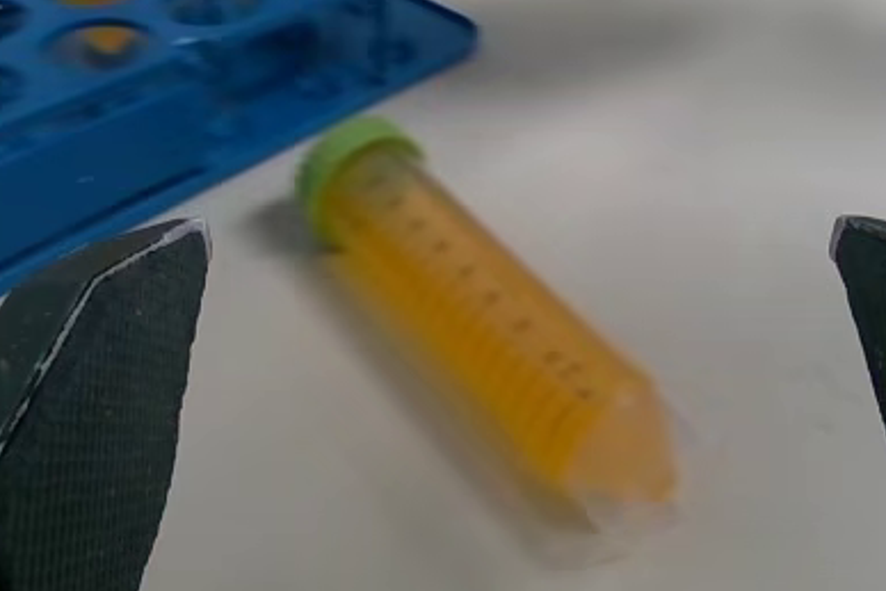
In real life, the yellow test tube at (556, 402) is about 5 inches long.
